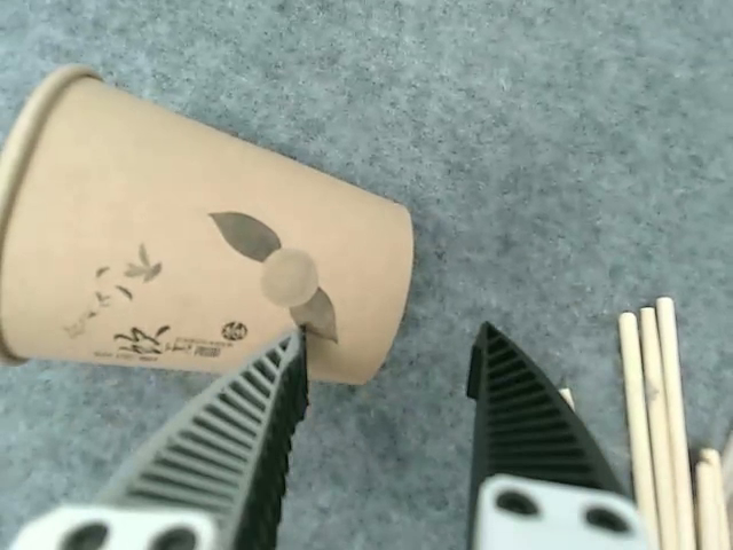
> What is the distance between the camera and the point at x=620, y=330?
19.6cm
> quick check: the point at x=592, y=116 or the point at x=24, y=96 closer to cam?
the point at x=24, y=96
> What's the depth to the point at x=75, y=473?
16.1cm
> Estimate the distance from the camera to the point at x=685, y=359.
20.1cm
> The point at x=75, y=473 is how far from the point at x=24, y=96?
12.3cm
> Range to the point at x=417, y=502?
17.6cm
